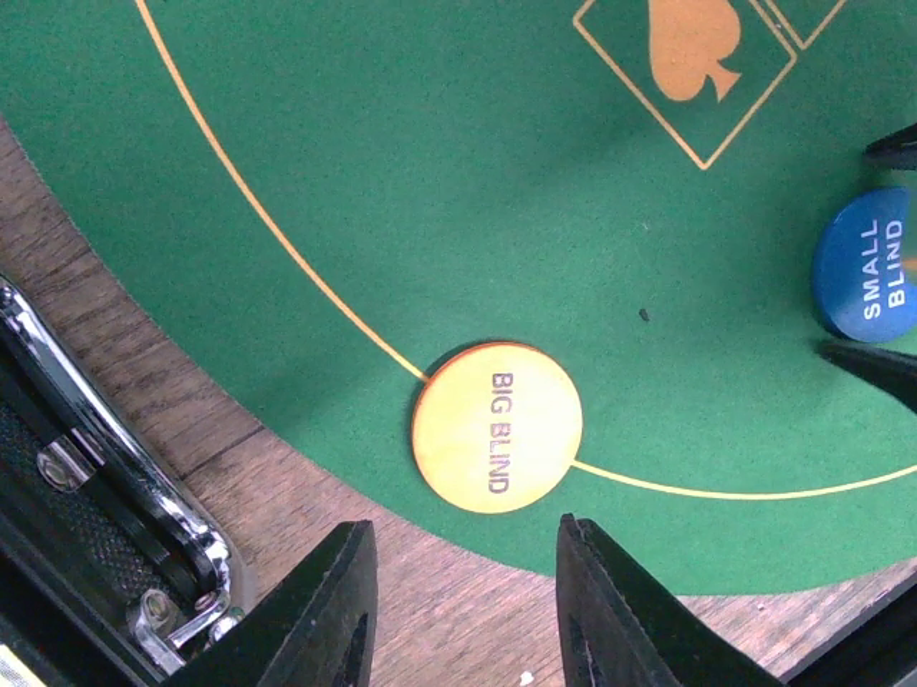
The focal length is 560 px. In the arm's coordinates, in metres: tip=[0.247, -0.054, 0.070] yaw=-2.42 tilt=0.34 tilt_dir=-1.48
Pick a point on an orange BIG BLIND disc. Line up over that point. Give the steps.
Orange BIG BLIND disc: pixel (497, 425)
Spot straight below the gripper: (421, 443)
Offset right in the picture ≈ 0.021 m
Offset up in the picture ≈ 0.004 m
Picture right, in the arm's axes = (cos(yaw), sin(yaw)) = (cos(-2.42), sin(-2.42)) = (-0.751, -0.661)
Picture up, in the arm's axes = (-sin(yaw), cos(yaw)) = (0.661, -0.751)
Move = offset right × picture right + offset up × picture up = 0.021 × (-0.751, -0.661) + 0.004 × (0.661, -0.751) = (-0.013, -0.017) m
Goal = tip + move = (0.247, -0.054) + (-0.013, -0.017) = (0.234, -0.071) m
Length of the move = √((-0.013)² + (-0.017)²) = 0.021 m
Lined up before moving (within 0.02 m)? 0.021 ≥ 0.02, so no
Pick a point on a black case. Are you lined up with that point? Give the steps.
Black case: pixel (85, 544)
Spot straight below the gripper: (421, 443)
Offset right in the picture ≈ -0.073 m
Offset up in the picture ≈ -0.007 m
Picture right, in the arm's axes = (cos(yaw), sin(yaw)) = (cos(-2.42), sin(-2.42)) = (-0.751, -0.661)
Picture up, in the arm's axes = (-sin(yaw), cos(yaw)) = (0.661, -0.751)
Move = offset right × picture right + offset up × picture up = -0.073 × (-0.751, -0.661) + (-0.007) × (0.661, -0.751) = (0.050, 0.054) m
Goal = tip + move = (0.247, -0.054) + (0.050, 0.054) = (0.297, 0.000) m
Length of the move = √(0.050² + 0.054²) = 0.074 m
Lined up (within 0.02 m)? 0.074 ≥ 0.02, so no
